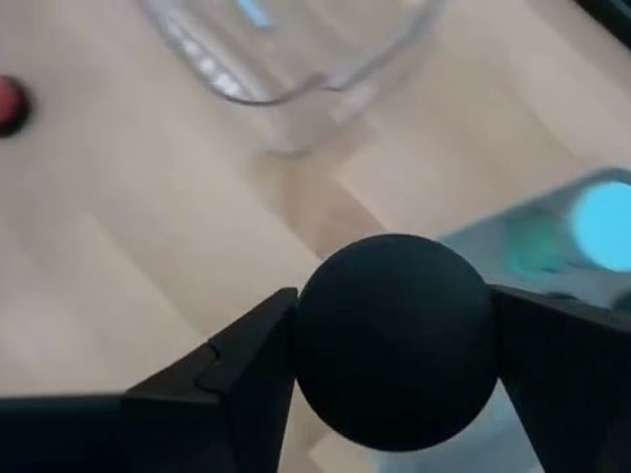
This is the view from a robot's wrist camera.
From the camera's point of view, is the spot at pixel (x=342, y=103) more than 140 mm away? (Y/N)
Y.
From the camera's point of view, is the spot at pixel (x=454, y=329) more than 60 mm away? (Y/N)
Y.
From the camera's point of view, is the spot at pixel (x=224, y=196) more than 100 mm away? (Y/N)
Y.
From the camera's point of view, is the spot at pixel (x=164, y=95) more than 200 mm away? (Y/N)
Y.
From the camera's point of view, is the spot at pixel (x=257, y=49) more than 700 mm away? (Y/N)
N.
